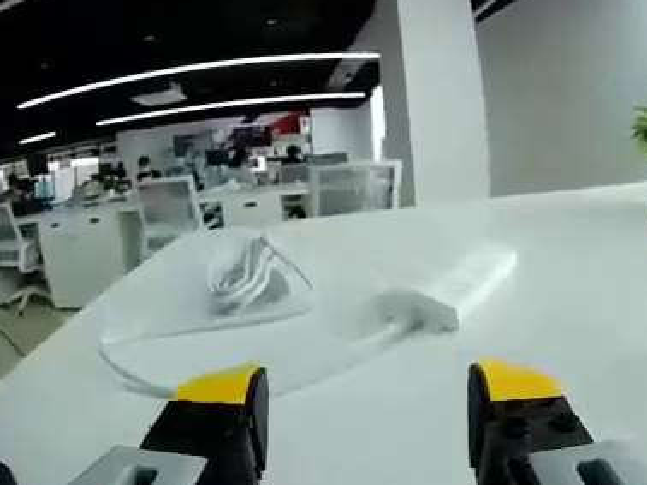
Of the two, pixel <98, 336> and pixel <550, 83>, the one nearest the camera is pixel <98, 336>.
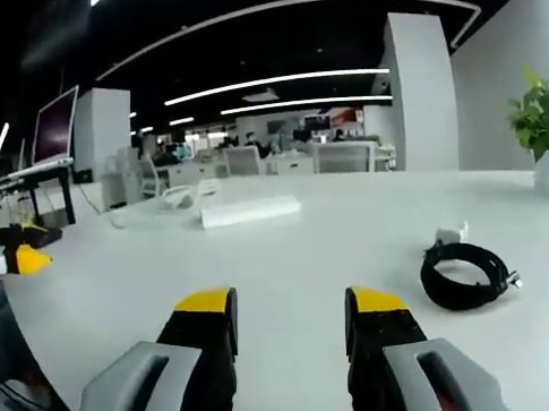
Of the two, pixel <185, 296> and pixel <307, 94>, the one nearest the camera is pixel <185, 296>.
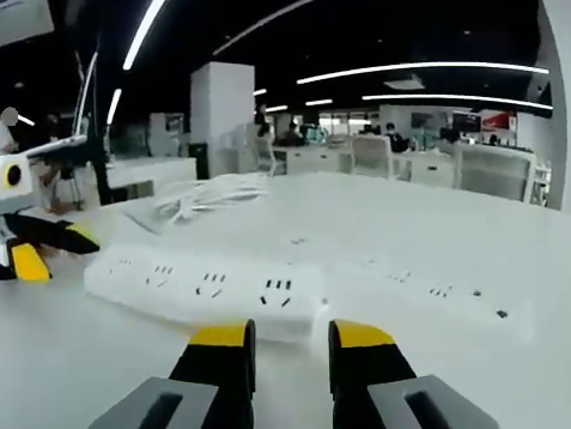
Of the two, pixel <330, 194> and pixel <202, 224>, the one nearest the camera is pixel <202, 224>.
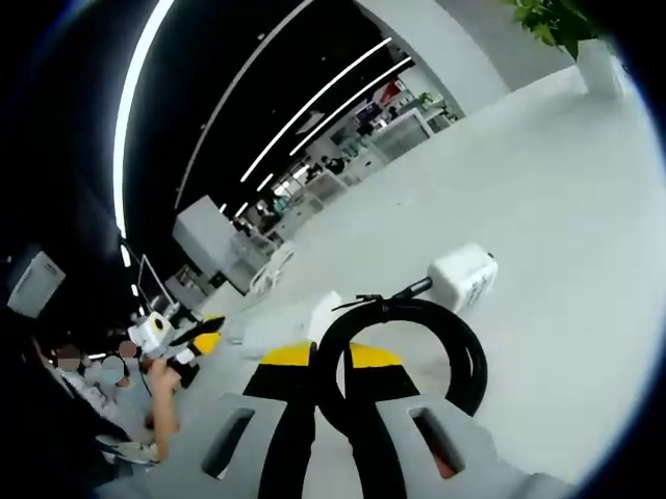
Of the two, pixel <488, 178> and pixel <454, 182>, the one nearest the camera is pixel <488, 178>.
